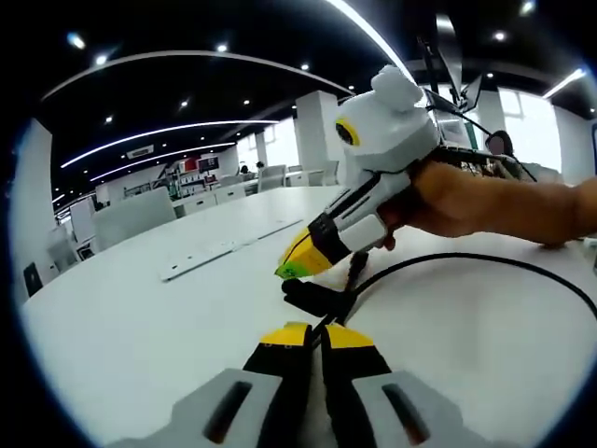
If I'm looking through this camera, how far away is pixel x=158, y=156? Round it. Use a full sentence.
The camera is separated from pixel x=158, y=156 by 4.6 m.
In this picture, how far from the camera is pixel x=291, y=92? Round it. Use a full sentence.
Pixel x=291, y=92 has a depth from the camera of 3.9 m.
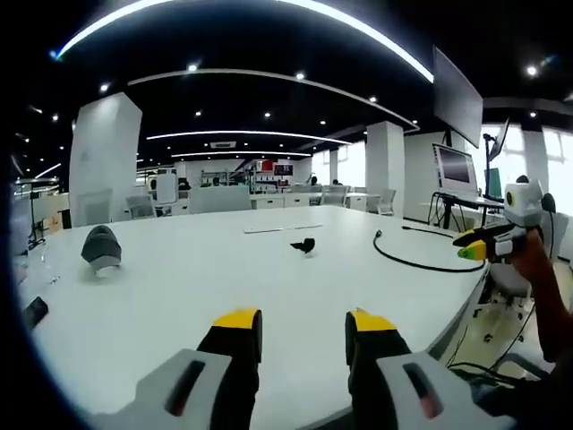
If I'm looking through this camera, how far away is pixel x=420, y=188? Round it. Use a full sentence.
The camera is separated from pixel x=420, y=188 by 4.6 m.
In this picture, how far from the camera is pixel x=219, y=173? Round it. Use a full sentence.
Pixel x=219, y=173 has a depth from the camera of 5.6 m.
